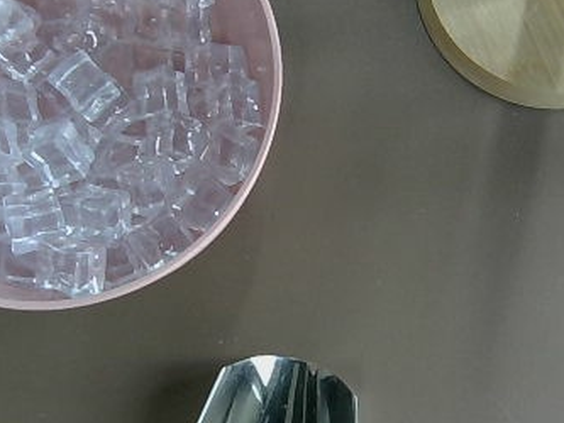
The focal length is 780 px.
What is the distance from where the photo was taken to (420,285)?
411 mm

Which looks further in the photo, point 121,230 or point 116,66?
point 116,66

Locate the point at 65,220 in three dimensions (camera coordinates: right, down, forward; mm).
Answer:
(-99, 5, 364)

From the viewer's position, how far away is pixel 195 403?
1.333 feet

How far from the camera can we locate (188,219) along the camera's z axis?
1.174 ft

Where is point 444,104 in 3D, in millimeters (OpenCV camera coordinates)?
(90, -59, 431)

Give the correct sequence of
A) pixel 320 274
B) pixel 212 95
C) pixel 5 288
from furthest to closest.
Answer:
pixel 320 274, pixel 212 95, pixel 5 288

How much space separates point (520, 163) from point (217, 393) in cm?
20.2

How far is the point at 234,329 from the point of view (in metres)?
0.413

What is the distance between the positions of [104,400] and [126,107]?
0.497 feet

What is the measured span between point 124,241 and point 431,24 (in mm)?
208

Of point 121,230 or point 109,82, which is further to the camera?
point 109,82

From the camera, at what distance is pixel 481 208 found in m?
0.418

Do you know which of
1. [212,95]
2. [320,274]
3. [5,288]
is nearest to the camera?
[5,288]

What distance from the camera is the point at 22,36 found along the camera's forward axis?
38.8 cm

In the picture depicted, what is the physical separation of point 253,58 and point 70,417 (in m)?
0.207

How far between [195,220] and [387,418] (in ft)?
0.476

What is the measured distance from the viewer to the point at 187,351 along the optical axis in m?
0.412

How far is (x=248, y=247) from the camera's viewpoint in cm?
42.2

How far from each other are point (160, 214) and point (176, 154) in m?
0.034

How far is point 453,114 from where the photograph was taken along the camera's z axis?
43.0cm

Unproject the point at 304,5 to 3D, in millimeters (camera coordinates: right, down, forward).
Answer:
(13, -115, 449)

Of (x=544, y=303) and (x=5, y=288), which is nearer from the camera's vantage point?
(x=5, y=288)
